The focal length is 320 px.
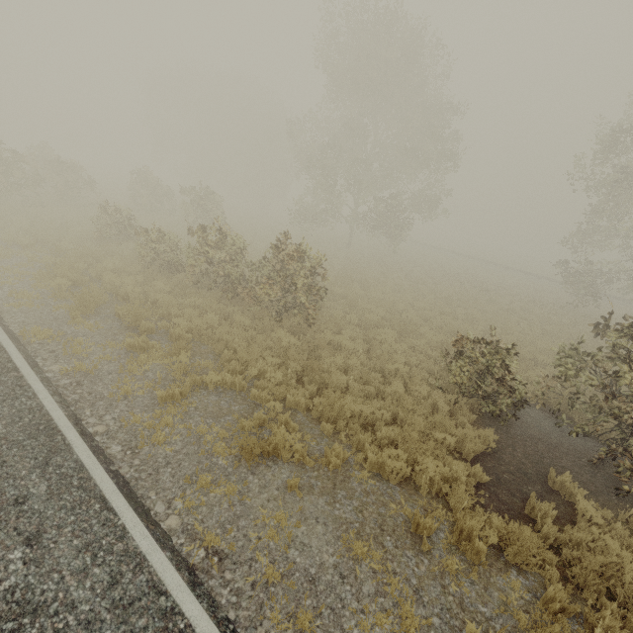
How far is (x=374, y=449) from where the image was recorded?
6352 mm

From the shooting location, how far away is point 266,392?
23.6 ft

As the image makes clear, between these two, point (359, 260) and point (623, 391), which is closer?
point (623, 391)

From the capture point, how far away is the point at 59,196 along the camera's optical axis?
69.9 feet

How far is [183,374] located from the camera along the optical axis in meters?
7.53

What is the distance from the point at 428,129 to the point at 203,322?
2351 centimetres

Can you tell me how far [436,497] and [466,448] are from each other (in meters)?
1.65

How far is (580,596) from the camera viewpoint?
473 centimetres

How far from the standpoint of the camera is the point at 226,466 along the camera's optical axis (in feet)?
17.8

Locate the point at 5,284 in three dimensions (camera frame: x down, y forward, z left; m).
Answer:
(-1.01, 9.94, 9.77)

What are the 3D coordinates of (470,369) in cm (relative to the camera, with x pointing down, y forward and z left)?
(136, 815, -396)

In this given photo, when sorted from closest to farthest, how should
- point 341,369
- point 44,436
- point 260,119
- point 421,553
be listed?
point 421,553 < point 44,436 < point 341,369 < point 260,119

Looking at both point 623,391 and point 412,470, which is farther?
point 623,391

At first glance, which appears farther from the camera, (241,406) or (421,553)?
(241,406)

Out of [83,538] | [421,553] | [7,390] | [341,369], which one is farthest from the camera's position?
[341,369]

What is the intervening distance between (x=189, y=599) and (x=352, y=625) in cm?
189

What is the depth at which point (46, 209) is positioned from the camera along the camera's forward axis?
2009 centimetres

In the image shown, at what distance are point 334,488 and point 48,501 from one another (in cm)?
408

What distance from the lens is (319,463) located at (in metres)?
5.89

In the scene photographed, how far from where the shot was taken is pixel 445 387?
945 cm
